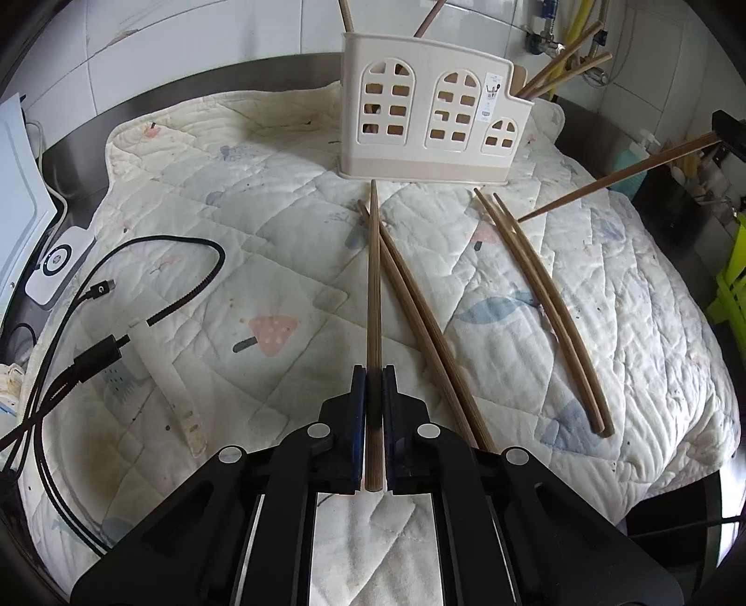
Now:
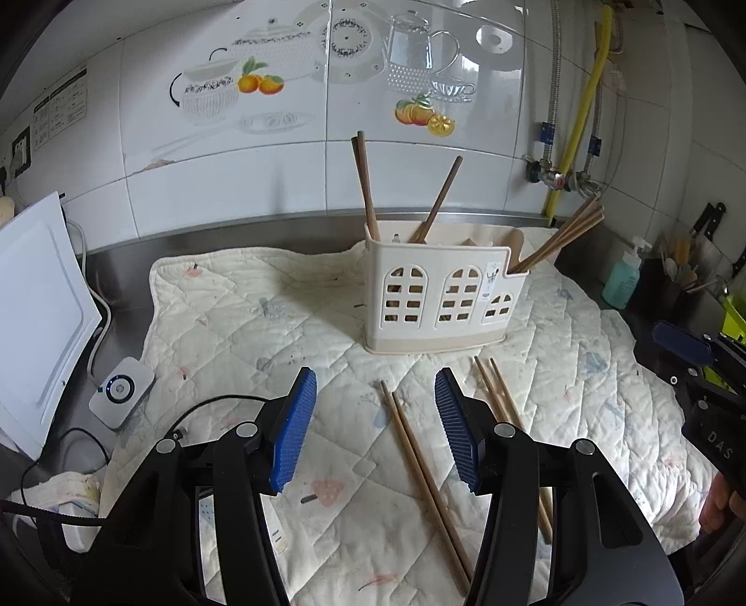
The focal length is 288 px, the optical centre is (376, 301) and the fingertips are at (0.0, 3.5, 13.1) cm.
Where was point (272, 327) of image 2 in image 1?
[230, 165]
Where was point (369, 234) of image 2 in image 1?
[345, 28]
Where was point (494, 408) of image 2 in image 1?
[506, 244]
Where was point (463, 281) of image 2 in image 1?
[458, 88]
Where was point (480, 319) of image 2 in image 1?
[480, 145]
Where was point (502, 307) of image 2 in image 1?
[505, 138]
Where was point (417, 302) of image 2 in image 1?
[403, 109]
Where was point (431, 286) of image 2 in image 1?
[419, 89]
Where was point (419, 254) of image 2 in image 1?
[404, 48]
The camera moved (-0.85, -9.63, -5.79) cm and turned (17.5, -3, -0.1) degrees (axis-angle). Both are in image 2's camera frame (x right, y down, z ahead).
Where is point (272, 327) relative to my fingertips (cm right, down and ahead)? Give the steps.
Same point in image 1: (230, 165)
Lens distortion: too large to triangulate
Depth by eye ≈ 36.1 cm
Right of the camera ≈ -13.6 cm
Down from the camera ≈ 3.5 cm
Offset = (right, down, depth) - fingertips = (-13.6, 3.5, 36.1) - (0.0, 3.5, 13.1) = (-13.6, 0.0, 23.0) cm
Is that point where the fingertips would close? no
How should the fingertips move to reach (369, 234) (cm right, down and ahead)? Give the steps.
Same point in image 1: (345, 28)
Lens distortion: too large to triangulate
Depth by eye ≈ 27.1 cm
Right of the camera = (x - centre x) × depth / focal length = (369 - 376) × 27.1 / 288 = -0.7 cm
Down from the camera = (y - centre y) × depth / focal length = (234 - 301) × 27.1 / 288 = -6.3 cm
Offset = (right, down, depth) - fingertips = (-0.7, -6.3, 27.1) - (0.0, 3.5, 13.1) = (-0.7, -9.8, 14.0) cm
Is that point where the fingertips would close? no
